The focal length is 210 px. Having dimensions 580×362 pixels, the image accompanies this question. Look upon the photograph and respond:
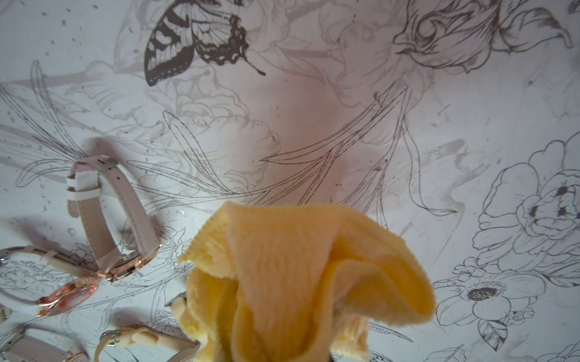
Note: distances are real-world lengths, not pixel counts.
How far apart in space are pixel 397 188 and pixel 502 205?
0.255 ft

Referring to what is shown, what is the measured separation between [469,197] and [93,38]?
0.812 feet

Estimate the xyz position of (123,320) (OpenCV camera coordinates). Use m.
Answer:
(-0.154, 0.120, 0.190)

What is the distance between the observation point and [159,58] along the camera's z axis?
112 millimetres

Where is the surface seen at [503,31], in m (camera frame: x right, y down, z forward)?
(0.112, -0.073, 0.114)

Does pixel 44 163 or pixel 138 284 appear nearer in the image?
pixel 44 163

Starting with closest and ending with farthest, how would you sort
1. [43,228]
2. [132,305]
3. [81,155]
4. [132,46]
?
1. [132,46]
2. [81,155]
3. [43,228]
4. [132,305]

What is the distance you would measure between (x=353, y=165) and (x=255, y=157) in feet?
0.21

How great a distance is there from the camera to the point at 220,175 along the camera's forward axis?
5.48 inches

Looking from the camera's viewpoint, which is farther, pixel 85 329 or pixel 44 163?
pixel 85 329

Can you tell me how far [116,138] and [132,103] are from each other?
0.03m

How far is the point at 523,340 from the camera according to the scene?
0.21 m

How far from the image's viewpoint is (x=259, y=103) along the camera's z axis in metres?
0.12

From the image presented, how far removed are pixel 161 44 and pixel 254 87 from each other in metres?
0.05

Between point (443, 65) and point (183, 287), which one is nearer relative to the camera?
point (443, 65)

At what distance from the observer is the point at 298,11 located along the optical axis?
0.11 m

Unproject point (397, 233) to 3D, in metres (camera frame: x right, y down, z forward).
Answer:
(0.080, 0.037, 0.162)

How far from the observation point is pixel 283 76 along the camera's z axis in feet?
0.39

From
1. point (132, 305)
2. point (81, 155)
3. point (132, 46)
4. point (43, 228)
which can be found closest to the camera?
point (132, 46)

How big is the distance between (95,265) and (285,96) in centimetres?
19.4

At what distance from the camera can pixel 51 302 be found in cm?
13.6

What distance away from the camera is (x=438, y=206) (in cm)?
15.4

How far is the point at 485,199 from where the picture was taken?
0.503ft
